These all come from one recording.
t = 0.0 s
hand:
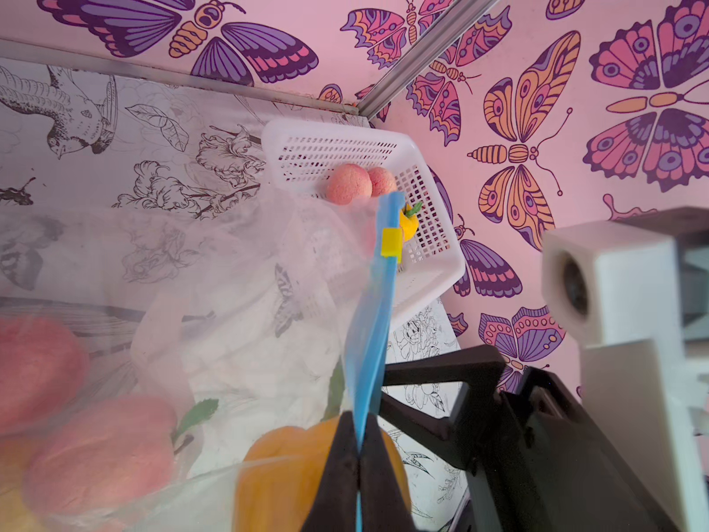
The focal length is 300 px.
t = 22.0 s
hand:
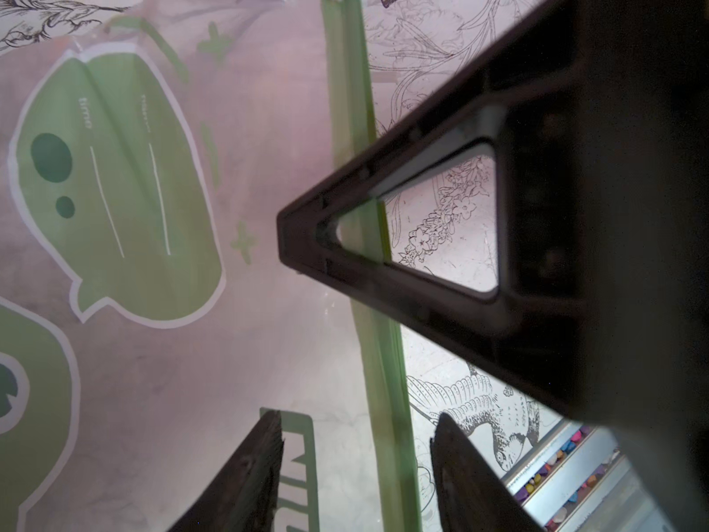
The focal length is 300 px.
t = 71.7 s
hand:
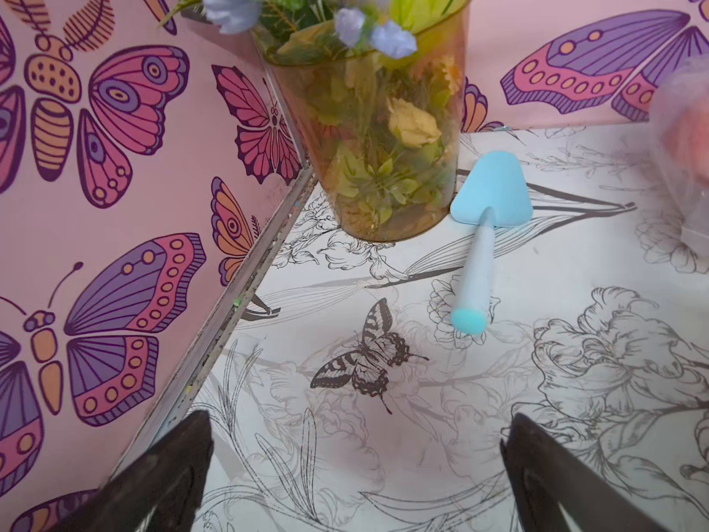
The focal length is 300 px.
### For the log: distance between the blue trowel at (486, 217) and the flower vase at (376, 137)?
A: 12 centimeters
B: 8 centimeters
A

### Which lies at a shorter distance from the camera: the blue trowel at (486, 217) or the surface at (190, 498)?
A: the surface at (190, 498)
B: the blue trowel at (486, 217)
A

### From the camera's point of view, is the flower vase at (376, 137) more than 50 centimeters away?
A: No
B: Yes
A

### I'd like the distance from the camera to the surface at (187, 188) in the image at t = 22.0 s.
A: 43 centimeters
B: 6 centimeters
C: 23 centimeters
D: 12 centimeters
C

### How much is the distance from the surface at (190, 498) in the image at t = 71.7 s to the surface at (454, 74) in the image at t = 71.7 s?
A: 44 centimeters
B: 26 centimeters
B

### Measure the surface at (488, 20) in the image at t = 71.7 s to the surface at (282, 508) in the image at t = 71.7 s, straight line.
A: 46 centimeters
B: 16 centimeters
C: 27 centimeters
A

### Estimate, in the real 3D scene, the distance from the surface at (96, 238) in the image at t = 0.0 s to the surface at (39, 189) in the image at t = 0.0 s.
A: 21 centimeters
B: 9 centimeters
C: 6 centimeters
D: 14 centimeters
C

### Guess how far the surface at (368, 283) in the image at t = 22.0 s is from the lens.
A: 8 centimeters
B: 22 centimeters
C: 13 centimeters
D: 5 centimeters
A

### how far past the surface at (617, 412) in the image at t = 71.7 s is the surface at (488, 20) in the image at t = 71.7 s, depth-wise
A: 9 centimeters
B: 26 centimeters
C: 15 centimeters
C

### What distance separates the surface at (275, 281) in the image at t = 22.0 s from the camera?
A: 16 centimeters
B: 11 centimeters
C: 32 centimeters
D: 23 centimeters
D

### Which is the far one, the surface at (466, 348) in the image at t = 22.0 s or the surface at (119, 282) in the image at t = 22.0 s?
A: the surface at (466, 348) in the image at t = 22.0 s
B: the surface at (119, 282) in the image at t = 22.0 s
B

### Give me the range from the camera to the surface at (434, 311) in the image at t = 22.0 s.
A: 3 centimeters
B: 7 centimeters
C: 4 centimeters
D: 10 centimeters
B

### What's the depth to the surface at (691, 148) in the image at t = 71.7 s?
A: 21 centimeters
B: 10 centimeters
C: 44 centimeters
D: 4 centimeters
A

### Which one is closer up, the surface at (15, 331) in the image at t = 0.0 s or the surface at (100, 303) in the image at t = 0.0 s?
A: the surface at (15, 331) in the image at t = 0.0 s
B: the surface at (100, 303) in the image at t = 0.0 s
A

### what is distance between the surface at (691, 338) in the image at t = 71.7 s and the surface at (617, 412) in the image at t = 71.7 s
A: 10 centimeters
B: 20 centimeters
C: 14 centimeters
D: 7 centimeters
D

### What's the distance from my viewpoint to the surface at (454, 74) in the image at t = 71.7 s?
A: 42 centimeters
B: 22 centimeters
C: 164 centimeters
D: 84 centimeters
B

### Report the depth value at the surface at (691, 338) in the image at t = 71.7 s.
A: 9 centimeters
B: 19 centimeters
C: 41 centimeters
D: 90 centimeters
B

